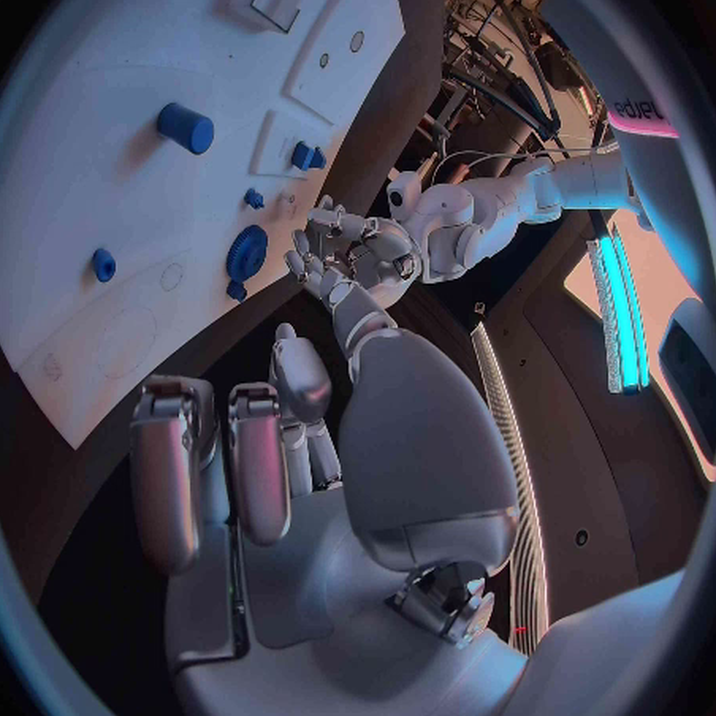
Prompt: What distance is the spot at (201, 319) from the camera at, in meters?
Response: I'd estimate 0.215 m.

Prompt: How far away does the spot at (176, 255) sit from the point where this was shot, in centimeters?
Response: 13.4 cm.

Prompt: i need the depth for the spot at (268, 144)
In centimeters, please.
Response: Close to 14.9 cm.

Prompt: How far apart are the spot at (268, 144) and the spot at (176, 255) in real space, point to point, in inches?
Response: Somewhere around 4.5 in.

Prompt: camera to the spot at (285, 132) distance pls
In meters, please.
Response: Looks like 0.155 m.

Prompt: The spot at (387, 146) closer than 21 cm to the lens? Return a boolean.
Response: false

